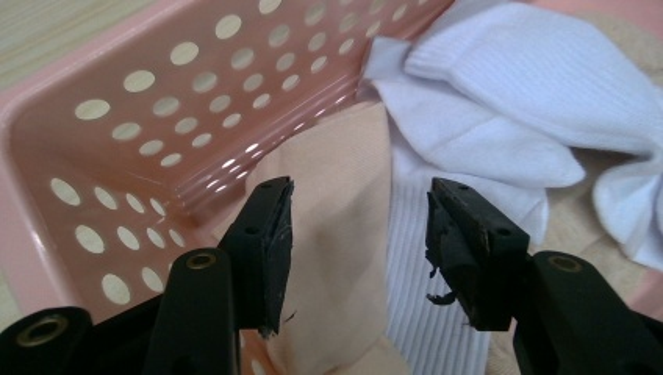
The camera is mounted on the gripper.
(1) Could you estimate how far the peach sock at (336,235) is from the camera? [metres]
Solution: 0.126
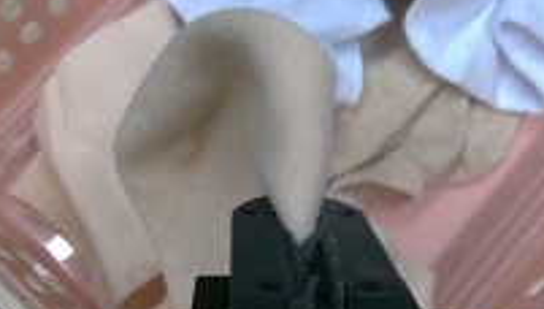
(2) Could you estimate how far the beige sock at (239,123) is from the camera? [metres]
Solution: 0.132
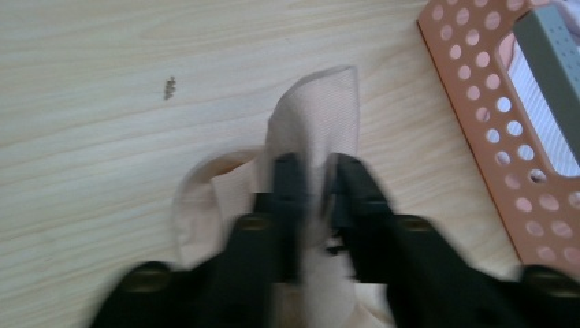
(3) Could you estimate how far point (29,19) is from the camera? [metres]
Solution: 0.178
